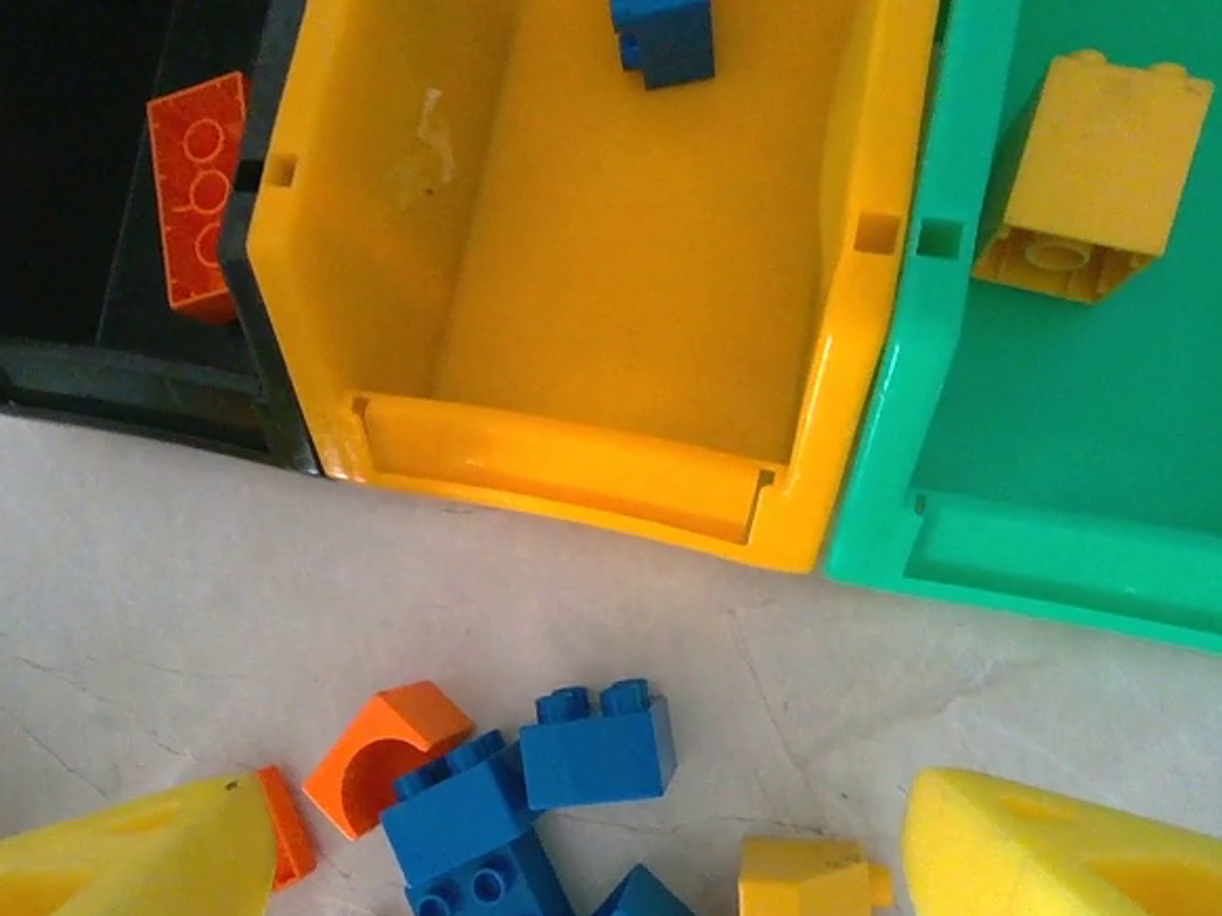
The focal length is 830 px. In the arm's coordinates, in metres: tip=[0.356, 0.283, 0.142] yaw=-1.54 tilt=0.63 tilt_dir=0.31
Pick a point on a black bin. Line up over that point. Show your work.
Black bin: pixel (99, 378)
Going straight down, the gripper lands at: (675, 713)
Error right in the picture ≈ -0.145 m
Error up in the picture ≈ 0.088 m
Picture right, in the arm's axes = (cos(yaw), sin(yaw)) = (cos(-1.54), sin(-1.54)) = (0.031, -1.000)
Picture up, in the arm's axes = (-sin(yaw), cos(yaw)) = (1.000, 0.031)
Move = error right × picture right + error up × picture up = -0.145 × (0.031, -1.000) + 0.088 × (1.000, 0.031) = (0.084, 0.148) m
New position = tip + move = (0.356, 0.283) + (0.084, 0.148) = (0.440, 0.431) m
Length of the move = √(0.084² + 0.148²) = 0.170 m
Already lined up (within 0.02 m)? 0.170 ≥ 0.02, so no
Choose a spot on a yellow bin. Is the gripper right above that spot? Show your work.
Yellow bin: pixel (560, 472)
Going straight down, the gripper lands at: (675, 713)
Error right in the picture ≈ -0.020 m
Error up in the picture ≈ 0.055 m
Picture right, in the arm's axes = (cos(yaw), sin(yaw)) = (cos(-1.54), sin(-1.54)) = (0.031, -1.000)
Picture up, in the arm's axes = (-sin(yaw), cos(yaw)) = (1.000, 0.031)
Move = error right × picture right + error up × picture up = -0.020 × (0.031, -1.000) + 0.055 × (1.000, 0.031) = (0.054, 0.022) m
New position = tip + move = (0.356, 0.283) + (0.054, 0.022) = (0.410, 0.305) m
Length of the move = √(0.054² + 0.022²) = 0.058 m
Lined up (within 0.02 m)? 0.058 ≥ 0.02, so no
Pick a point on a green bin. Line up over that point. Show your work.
Green bin: pixel (1042, 566)
Going straight down, the gripper lands at: (675, 713)
Error right in the picture ≈ 0.076 m
Error up in the picture ≈ 0.031 m
Picture right, in the arm's axes = (cos(yaw), sin(yaw)) = (cos(-1.54), sin(-1.54)) = (0.031, -1.000)
Picture up, in the arm's axes = (-sin(yaw), cos(yaw)) = (1.000, 0.031)
Move = error right × picture right + error up × picture up = 0.076 × (0.031, -1.000) + 0.031 × (1.000, 0.031) = (0.033, -0.075) m
New position = tip + move = (0.356, 0.283) + (0.033, -0.075) = (0.389, 0.208) m
Length of the move = √(0.033² + (-0.075)²) = 0.082 m
Already lined up (within 0.02 m)? 0.082 ≥ 0.02, so no
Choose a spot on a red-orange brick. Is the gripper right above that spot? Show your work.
Red-orange brick: pixel (198, 158)
Going straight down, the gripper lands at: (675, 713)
Error right in the picture ≈ -0.130 m
Error up in the picture ≈ 0.156 m
Picture right, in the arm's axes = (cos(yaw), sin(yaw)) = (cos(-1.54), sin(-1.54)) = (0.031, -1.000)
Picture up, in the arm's axes = (-sin(yaw), cos(yaw)) = (1.000, 0.031)
Move = error right × picture right + error up × picture up = -0.130 × (0.031, -1.000) + 0.156 × (1.000, 0.031) = (0.152, 0.135) m
New position = tip + move = (0.356, 0.283) + (0.152, 0.135) = (0.508, 0.418) m
Length of the move = √(0.152² + 0.135²) = 0.203 m
Lined up (within 0.02 m)? 0.203 ≥ 0.02, so no
